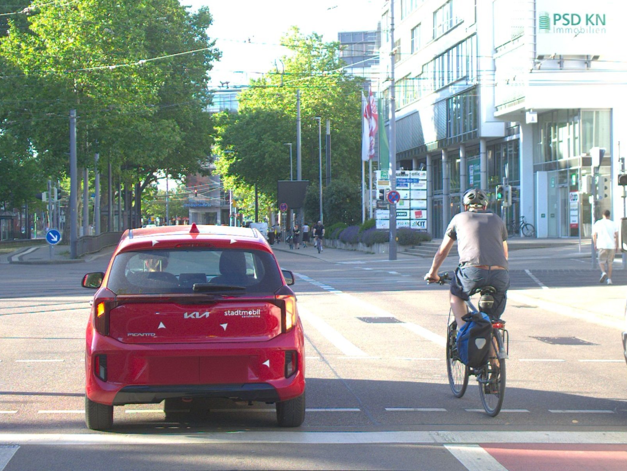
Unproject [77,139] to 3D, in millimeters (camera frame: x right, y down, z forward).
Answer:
(-11130, -4498, 63185)

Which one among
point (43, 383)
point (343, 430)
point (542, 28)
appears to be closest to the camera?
point (343, 430)

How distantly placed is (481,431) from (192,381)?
2272 millimetres

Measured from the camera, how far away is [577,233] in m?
70.1

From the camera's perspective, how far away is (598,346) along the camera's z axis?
17.4 m

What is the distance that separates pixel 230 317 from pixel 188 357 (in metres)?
0.39

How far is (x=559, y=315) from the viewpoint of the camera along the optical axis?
22.9 m

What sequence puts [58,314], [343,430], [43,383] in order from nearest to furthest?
[343,430] < [43,383] < [58,314]

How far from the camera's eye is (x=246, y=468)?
331 inches

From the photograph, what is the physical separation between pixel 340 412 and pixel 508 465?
2.38m

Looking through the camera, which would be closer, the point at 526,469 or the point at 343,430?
the point at 526,469

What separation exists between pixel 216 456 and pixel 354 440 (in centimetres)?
113

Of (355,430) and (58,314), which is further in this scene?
(58,314)

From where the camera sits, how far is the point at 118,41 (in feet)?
204

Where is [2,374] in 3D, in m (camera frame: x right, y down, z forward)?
(-3.12, 1.38, 13.42)

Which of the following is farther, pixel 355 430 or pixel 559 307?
pixel 559 307

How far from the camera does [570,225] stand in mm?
70248

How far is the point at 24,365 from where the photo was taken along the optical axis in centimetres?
1426

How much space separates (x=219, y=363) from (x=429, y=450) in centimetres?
155

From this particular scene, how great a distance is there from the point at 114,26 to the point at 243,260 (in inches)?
2064

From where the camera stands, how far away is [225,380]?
30.1ft

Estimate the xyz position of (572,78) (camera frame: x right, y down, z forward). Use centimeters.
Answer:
(1269, -761, 6592)

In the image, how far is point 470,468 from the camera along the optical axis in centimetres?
845
